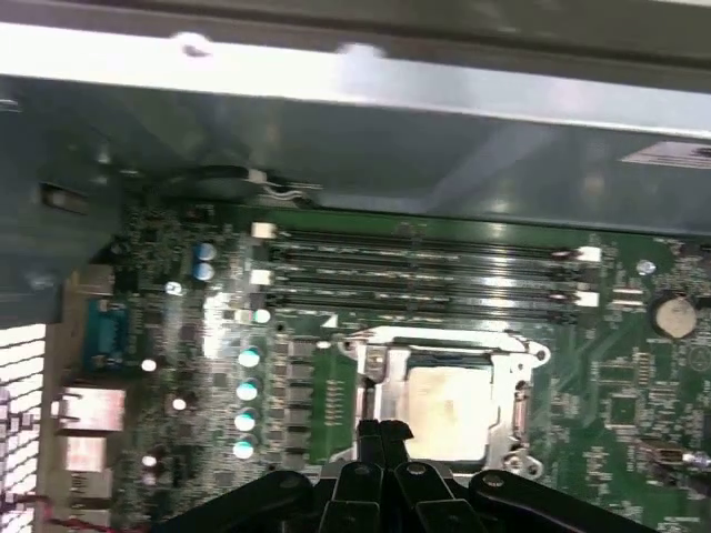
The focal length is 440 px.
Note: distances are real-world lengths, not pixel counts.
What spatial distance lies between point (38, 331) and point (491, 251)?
192 mm

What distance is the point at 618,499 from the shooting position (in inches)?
8.52

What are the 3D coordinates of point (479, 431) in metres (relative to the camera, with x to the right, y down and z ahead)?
(0.059, 0.074, 0.204)

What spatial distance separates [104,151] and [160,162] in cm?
1.8

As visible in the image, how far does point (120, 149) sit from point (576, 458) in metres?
0.24

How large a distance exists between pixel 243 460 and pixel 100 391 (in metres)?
0.07

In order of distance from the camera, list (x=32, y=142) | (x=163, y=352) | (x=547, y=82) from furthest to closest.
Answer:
(x=163, y=352) → (x=32, y=142) → (x=547, y=82)

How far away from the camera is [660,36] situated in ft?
0.20

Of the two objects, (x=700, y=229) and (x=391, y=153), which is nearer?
(x=391, y=153)

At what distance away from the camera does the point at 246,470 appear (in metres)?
0.20

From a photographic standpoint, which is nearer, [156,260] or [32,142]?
[32,142]

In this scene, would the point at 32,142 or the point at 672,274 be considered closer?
the point at 32,142

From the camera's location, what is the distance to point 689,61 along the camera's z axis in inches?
2.46

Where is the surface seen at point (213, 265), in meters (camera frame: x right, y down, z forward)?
(-0.064, -0.003, 0.204)

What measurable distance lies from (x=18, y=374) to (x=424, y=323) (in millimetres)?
162

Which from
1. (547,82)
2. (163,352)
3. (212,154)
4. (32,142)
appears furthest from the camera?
(163,352)

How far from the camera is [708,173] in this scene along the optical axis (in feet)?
0.39

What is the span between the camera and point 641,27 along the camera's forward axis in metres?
0.06

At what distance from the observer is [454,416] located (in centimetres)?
20.3

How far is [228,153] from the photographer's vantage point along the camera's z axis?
0.459 ft

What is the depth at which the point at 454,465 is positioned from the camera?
0.669 feet

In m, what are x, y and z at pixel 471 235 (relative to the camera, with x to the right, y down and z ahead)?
(0.057, -0.017, 0.211)

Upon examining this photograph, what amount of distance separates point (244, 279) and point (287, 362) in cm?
4.3
